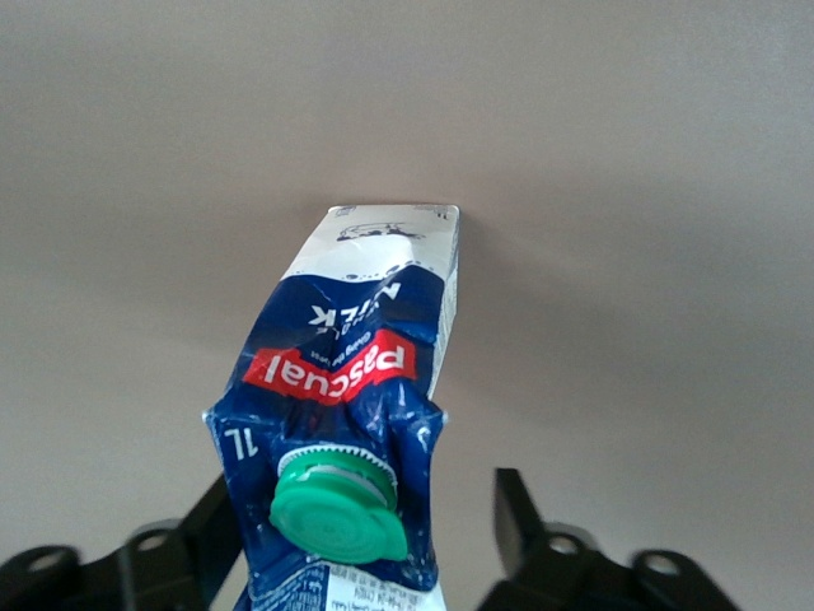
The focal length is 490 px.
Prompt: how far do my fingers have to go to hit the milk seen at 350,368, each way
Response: left 0.7cm, up 4.4cm, back 1.6cm

